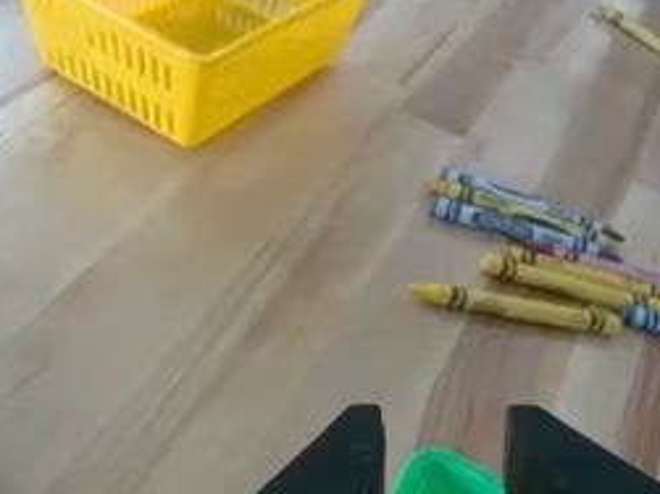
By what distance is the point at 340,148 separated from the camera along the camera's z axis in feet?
1.36

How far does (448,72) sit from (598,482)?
43.4 cm

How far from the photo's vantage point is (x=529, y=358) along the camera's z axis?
33.7 centimetres

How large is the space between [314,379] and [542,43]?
1.087 ft

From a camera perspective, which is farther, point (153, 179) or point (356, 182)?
point (356, 182)

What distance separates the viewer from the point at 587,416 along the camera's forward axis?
12.58 inches

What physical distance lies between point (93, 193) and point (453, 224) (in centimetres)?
15.7

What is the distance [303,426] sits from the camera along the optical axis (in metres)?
0.29

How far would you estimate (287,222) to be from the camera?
0.37m

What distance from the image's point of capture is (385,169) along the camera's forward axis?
410 mm

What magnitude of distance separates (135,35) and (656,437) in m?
0.26

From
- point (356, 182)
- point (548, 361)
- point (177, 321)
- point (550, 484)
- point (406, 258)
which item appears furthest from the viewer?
point (356, 182)

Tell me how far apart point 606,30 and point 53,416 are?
461 mm

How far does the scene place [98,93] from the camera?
1.303ft

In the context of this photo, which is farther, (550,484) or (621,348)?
(621,348)

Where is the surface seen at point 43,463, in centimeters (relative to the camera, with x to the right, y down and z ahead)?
(-8.8, 6.7, 26.2)

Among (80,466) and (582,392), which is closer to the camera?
(80,466)

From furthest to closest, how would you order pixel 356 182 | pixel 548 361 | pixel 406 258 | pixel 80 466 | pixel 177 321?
pixel 356 182, pixel 406 258, pixel 548 361, pixel 177 321, pixel 80 466

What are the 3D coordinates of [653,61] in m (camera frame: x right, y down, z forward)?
(0.215, -0.123, 0.562)

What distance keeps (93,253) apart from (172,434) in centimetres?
8.8

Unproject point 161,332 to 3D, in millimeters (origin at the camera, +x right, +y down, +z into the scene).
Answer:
(-60, 31, 309)

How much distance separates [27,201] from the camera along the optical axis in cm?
34.6

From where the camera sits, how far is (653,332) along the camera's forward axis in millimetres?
362
